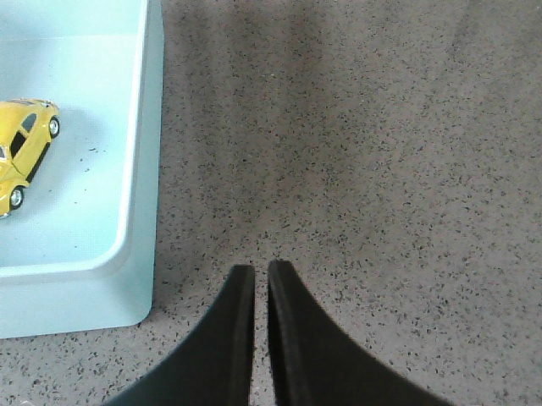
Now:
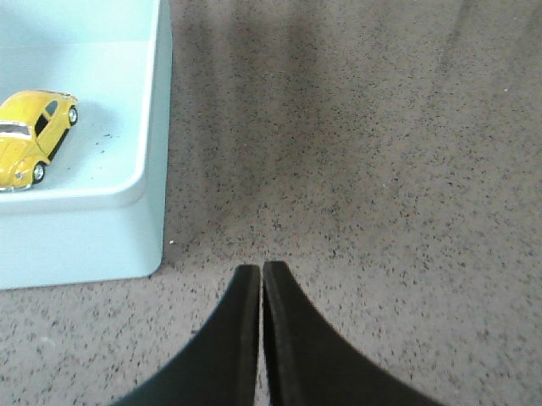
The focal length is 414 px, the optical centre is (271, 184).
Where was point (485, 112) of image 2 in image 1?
[506, 122]
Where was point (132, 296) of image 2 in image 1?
[120, 348]
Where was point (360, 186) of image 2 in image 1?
[369, 212]
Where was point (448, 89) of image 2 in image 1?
[465, 92]
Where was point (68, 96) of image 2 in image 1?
[48, 104]
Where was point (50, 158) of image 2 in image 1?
[29, 180]
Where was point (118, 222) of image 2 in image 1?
[99, 291]
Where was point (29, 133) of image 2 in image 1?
[4, 155]
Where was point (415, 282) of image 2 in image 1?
[429, 331]
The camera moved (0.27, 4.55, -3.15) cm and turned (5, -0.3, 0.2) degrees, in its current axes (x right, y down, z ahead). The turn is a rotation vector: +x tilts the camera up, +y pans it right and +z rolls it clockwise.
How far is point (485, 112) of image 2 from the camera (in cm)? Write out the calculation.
Same point in image 1: (506, 122)
Lens distortion: small
With the camera's turn undone = (506, 122) rotated by (-5, 0.3, -0.2) degrees = (507, 158)
Shift in y = 158 - 112 = 46 px
Pixels from centre = 158 - 184 = -26 px
Depth = (focal length × move down - pixels from centre × move ahead) / shift = (414 × 4.55 - (-26) × (-3.15)) / 46 = (1883.7 - 81.9) / 46 = 1801.8 / 46 = 39.2 cm
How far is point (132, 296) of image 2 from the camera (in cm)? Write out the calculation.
Same point in image 1: (120, 348)
Lens distortion: small
With the camera's turn undone = (120, 348) rotated by (-5, 0.3, -0.2) degrees = (117, 392)
Shift in y = 392 - 296 = 96 px
Pixels from centre = 392 - 184 = 208 px
Depth = (focal length × move down - pixels from centre × move ahead) / shift = (414 × 4.55 - 208 × (-3.15)) / 96 = (1883.7 - (-655.2)) / 96 = 2538.9 / 96 = 26.4 cm
